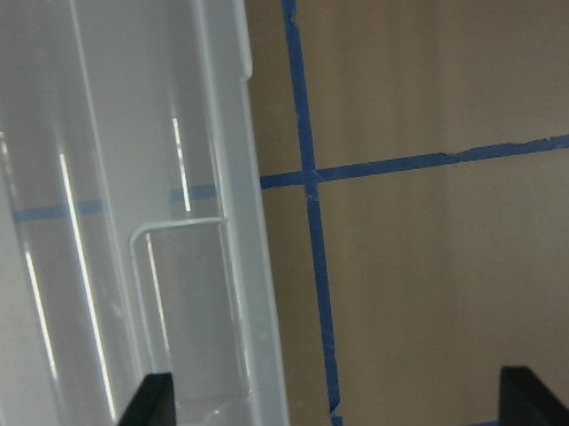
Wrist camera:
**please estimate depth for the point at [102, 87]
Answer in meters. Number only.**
0.370

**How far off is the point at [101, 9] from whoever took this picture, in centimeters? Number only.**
35.9

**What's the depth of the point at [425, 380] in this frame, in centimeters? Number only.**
45.1

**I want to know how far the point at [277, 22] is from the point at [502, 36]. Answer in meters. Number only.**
0.166

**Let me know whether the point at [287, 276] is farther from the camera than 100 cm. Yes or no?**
No

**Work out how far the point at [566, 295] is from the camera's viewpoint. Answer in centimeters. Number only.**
44.1

